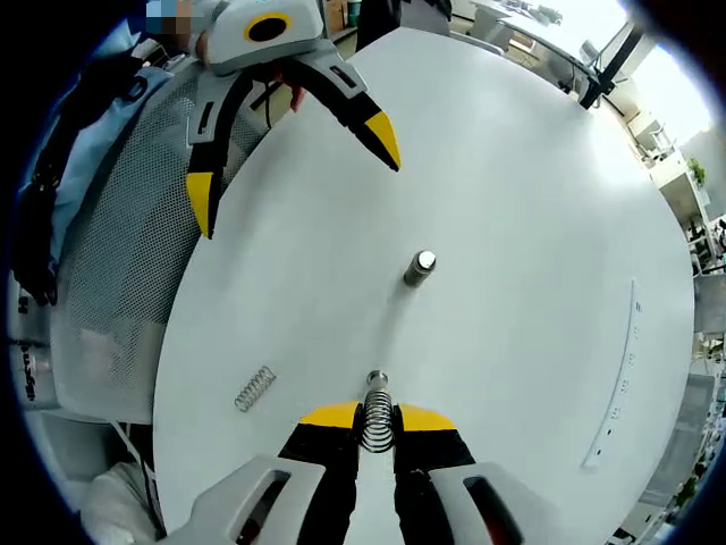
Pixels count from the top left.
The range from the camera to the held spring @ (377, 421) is 9.2 cm.
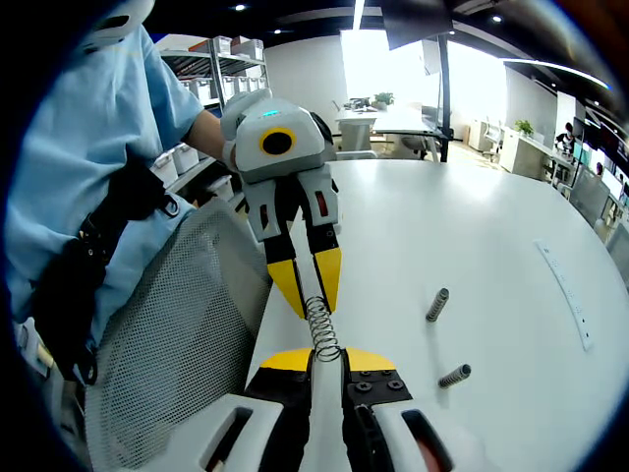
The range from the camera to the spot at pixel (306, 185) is 17.5 cm.
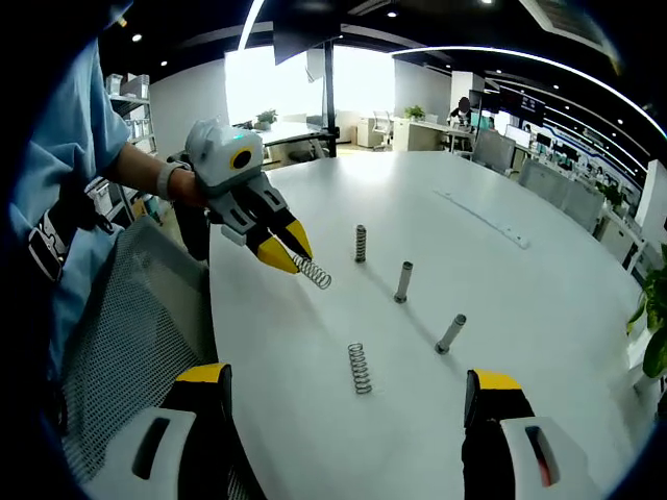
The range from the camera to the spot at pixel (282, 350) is 22.5 cm.
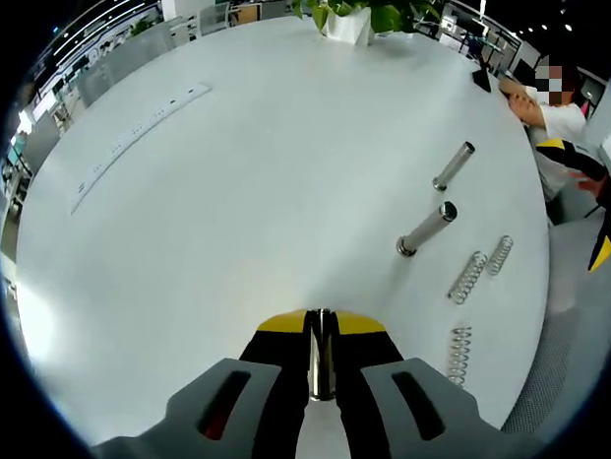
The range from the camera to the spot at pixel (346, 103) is 22.3 cm.
